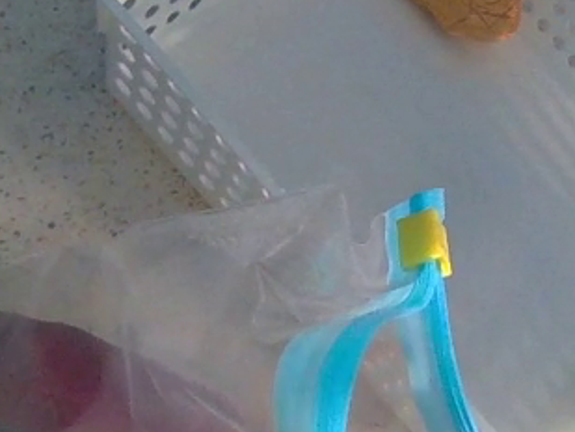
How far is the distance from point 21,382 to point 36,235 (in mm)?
77

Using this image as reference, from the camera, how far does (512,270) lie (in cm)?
40.5

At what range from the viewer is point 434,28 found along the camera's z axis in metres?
0.445

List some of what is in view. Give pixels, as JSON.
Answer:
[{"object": "yellow slider", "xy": [423, 241]}]

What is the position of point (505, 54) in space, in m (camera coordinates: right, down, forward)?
(0.136, -0.099, 0.456)

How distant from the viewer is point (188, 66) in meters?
0.387

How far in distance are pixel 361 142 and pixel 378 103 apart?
0.028m

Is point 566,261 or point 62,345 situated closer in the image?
point 62,345

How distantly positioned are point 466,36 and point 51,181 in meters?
0.258

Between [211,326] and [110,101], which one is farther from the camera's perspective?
[110,101]

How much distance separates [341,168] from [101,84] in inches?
5.03

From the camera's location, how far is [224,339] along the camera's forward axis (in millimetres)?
325

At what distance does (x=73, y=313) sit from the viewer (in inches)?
12.57

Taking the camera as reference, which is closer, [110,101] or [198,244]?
[198,244]

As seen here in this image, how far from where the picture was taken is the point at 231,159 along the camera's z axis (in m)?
0.298

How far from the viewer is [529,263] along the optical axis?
0.410m

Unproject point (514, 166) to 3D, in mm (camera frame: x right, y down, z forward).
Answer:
(136, -29, 429)

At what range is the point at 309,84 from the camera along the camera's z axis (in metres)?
0.406
